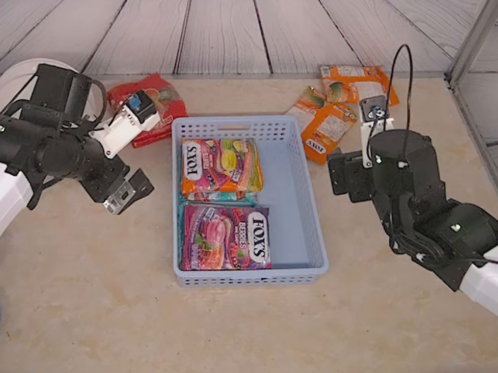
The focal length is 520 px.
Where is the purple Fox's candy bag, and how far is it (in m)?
(214, 238), 0.883 m
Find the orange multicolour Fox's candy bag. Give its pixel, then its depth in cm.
(212, 168), 101.7 cm
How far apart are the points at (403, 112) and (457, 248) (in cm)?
68.7
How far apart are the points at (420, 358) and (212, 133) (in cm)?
53.3
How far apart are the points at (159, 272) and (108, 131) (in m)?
0.367
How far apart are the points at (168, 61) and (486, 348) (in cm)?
83.3
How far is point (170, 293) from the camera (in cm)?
90.1
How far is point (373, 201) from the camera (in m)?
0.650
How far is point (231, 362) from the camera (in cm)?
82.8
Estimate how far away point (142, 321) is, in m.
0.868
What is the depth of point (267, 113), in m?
1.186
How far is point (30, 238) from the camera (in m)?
0.968
